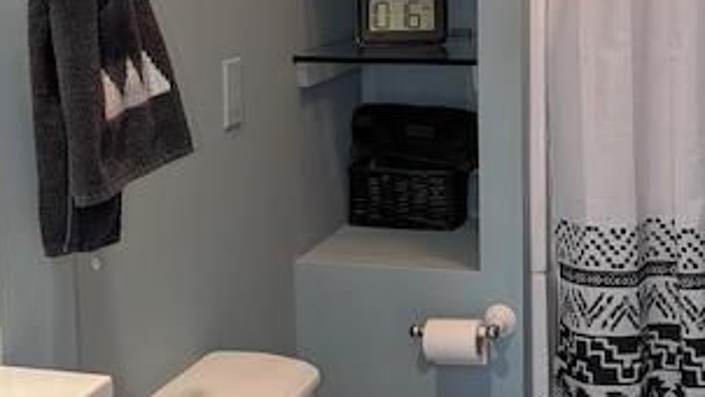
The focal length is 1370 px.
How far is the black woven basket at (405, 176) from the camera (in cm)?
284.0
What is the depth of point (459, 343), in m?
2.469
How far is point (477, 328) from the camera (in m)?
2.500
